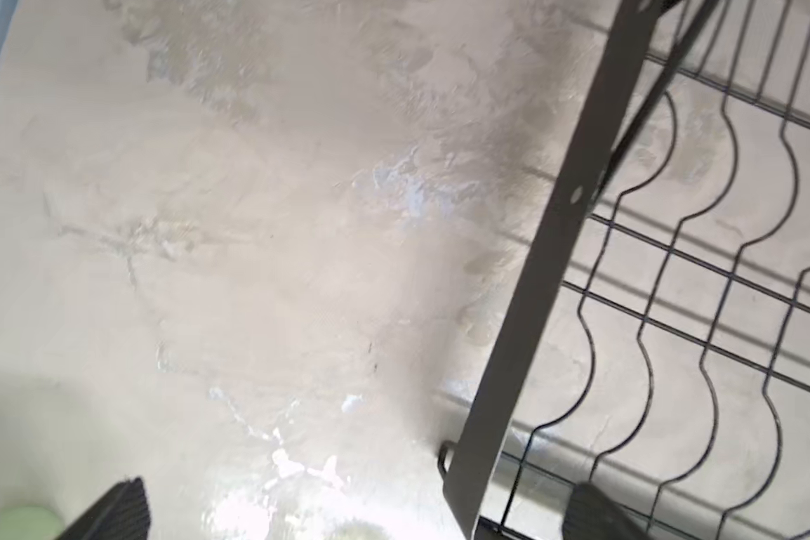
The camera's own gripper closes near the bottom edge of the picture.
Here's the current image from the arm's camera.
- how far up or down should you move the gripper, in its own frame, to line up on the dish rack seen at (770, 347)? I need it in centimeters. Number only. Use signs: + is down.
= 7.7
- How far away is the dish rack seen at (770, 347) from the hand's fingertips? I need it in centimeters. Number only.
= 28.3
